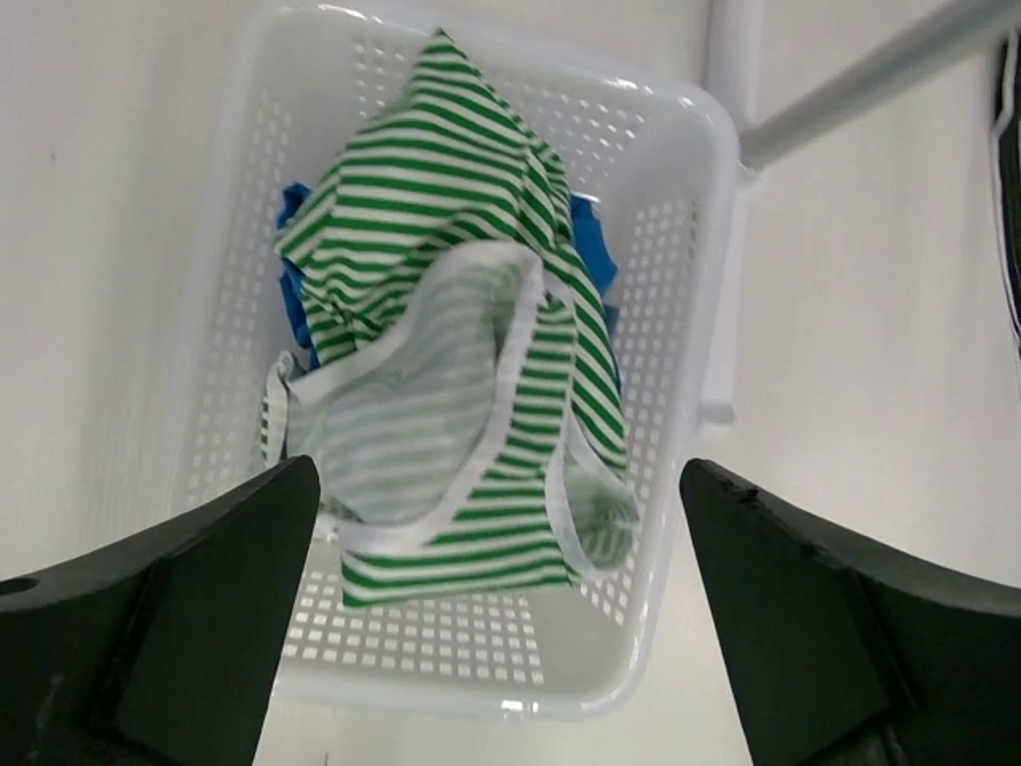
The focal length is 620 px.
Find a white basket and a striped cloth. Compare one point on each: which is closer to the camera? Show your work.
White basket: at (646, 144), depth ≈ 36.1 cm
Striped cloth: at (458, 422), depth ≈ 27.7 cm
Compare the depths: 27.7 < 36.1
Answer: striped cloth
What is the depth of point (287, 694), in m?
0.310
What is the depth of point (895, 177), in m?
0.461
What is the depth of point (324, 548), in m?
0.399
